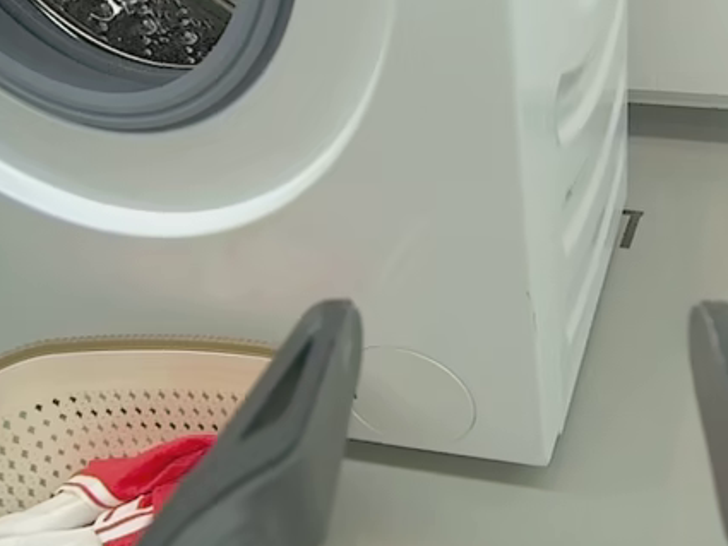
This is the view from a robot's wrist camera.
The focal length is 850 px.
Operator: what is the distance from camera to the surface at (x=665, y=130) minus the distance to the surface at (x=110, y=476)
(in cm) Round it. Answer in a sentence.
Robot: The front-to-back separation from the surface at (x=110, y=476) back to the surface at (x=665, y=130) is 51 centimetres.
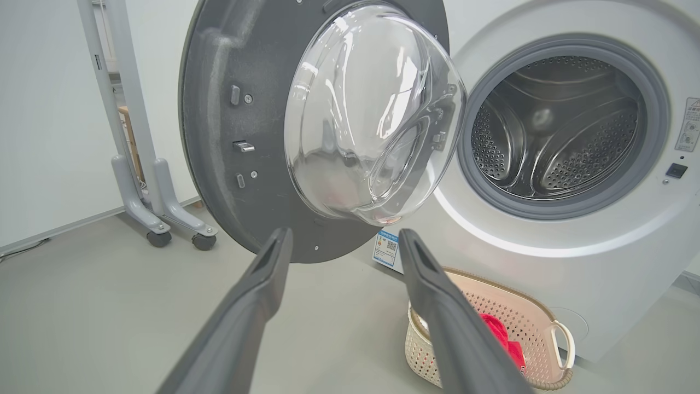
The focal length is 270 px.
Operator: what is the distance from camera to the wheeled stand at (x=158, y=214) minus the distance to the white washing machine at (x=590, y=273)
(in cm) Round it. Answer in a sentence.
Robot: The front-to-back separation from the white washing machine at (x=590, y=273) back to the wheeled stand at (x=158, y=214) is 19 centimetres.
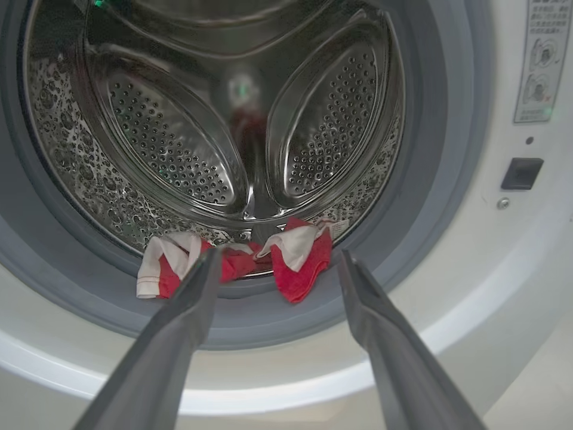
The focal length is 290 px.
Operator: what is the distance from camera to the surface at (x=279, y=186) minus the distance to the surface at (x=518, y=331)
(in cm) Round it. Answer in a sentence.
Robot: The front-to-back separation from the surface at (x=518, y=331) back to the surface at (x=279, y=186) is 35 centimetres.
